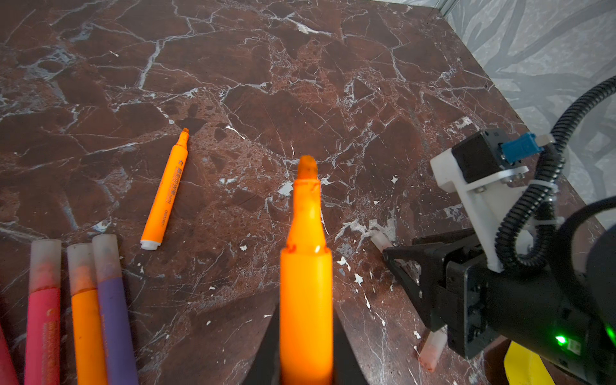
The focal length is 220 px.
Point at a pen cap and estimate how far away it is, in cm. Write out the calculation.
Location: (82, 270)
Edges: (79, 243), (83, 291)
Size in pixels = √((83 - 79)² + (291 - 243)²) = 48 px
Physical size ≈ 3.5 cm
Depth = focal length · physical size / size in pixels = 220 · 3.5 / 48 = 16.0 cm
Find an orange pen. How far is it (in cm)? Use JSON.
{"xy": [157, 222], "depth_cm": 19.2}
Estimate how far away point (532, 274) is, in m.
0.140
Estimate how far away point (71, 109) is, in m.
0.222
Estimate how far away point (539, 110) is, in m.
0.498
